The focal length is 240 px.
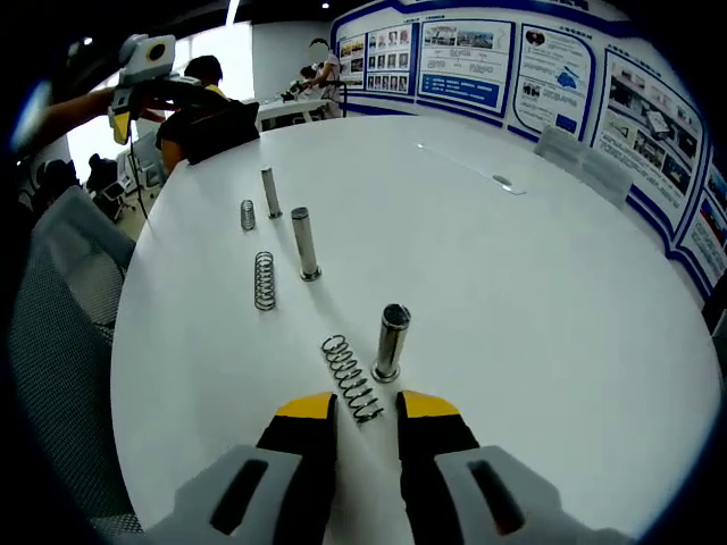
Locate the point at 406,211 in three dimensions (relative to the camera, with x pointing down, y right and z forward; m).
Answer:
(-0.077, 0.043, 0.256)

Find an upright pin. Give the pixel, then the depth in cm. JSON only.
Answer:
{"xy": [389, 341], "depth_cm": 9.8}

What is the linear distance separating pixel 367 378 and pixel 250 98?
16.187 feet

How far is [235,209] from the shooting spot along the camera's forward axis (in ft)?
0.865

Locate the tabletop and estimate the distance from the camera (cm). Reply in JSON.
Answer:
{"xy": [545, 284], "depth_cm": 18.4}

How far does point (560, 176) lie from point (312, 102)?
2.068 metres

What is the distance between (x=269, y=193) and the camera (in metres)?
0.225

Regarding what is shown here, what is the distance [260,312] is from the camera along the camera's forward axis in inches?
6.27

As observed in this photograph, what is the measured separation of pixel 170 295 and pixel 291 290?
123 mm

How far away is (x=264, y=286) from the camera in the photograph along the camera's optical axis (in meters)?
0.175

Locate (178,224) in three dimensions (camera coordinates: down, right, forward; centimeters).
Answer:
(-7.9, -26.1, 25.0)

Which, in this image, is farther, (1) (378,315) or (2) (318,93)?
(2) (318,93)

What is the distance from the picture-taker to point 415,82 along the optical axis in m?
2.076

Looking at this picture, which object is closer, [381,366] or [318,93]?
[381,366]

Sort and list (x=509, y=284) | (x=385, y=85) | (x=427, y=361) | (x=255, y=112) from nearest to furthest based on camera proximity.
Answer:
(x=427, y=361) < (x=509, y=284) < (x=255, y=112) < (x=385, y=85)

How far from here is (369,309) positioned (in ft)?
0.540

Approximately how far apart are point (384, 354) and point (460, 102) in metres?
2.664

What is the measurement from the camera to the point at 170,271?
7.31 inches

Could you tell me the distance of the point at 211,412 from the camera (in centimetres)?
10.6
